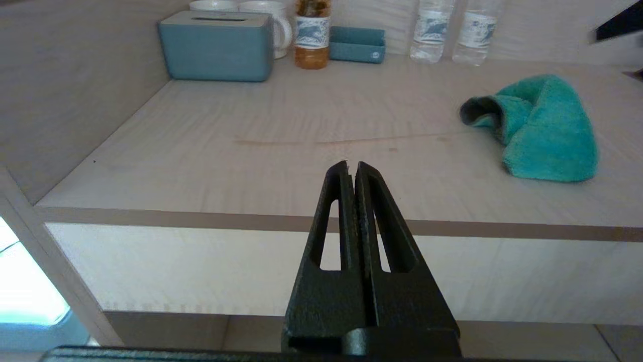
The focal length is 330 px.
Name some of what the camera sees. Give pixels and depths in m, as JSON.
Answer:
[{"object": "small teal box", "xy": [357, 46], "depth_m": 0.630}, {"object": "cloth", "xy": [547, 130], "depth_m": 0.357}]

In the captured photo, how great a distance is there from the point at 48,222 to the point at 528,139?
497mm

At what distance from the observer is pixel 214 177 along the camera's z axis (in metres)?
0.343

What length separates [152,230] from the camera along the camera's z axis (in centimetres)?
31.2

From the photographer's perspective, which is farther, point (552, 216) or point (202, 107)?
point (202, 107)

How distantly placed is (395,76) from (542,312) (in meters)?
0.431

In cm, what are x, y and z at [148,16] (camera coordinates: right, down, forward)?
(-24.9, -24.1, 46.5)

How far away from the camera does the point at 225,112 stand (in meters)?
0.455

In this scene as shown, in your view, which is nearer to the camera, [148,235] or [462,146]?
[148,235]

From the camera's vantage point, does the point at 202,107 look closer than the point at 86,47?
No

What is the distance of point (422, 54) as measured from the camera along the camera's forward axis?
2.174 ft

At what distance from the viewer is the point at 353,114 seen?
1.529 ft

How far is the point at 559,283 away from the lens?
0.349 m

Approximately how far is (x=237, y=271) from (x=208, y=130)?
184 millimetres

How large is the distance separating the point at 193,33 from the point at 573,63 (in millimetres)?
788

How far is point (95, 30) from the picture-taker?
0.364 metres

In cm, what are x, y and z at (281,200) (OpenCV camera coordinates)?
(-4.0, 1.5, 31.8)

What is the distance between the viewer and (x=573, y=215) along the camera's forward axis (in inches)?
12.51
